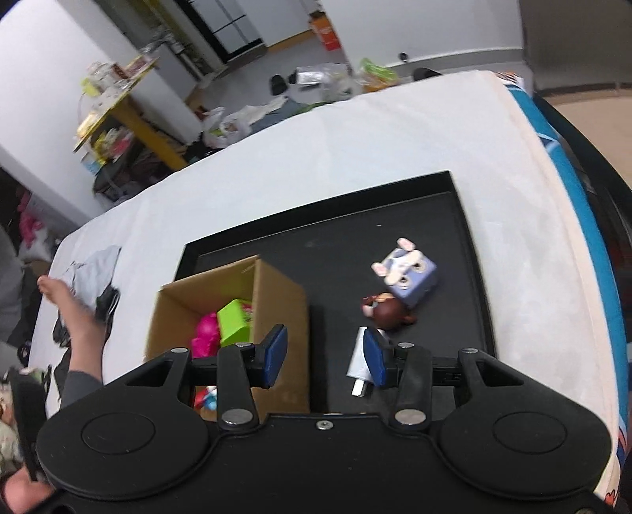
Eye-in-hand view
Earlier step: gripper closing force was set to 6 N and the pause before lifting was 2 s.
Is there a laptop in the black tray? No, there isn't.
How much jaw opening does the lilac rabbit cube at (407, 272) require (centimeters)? 5
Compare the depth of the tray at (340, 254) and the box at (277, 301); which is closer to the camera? box
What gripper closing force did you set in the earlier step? The gripper closing force was set to 6 N.
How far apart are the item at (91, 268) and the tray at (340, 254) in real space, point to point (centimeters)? 74
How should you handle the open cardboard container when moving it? Grip one of its side walls gently and keep it upright so the contents don't spill.
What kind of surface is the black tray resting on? A white cloth-covered surface.
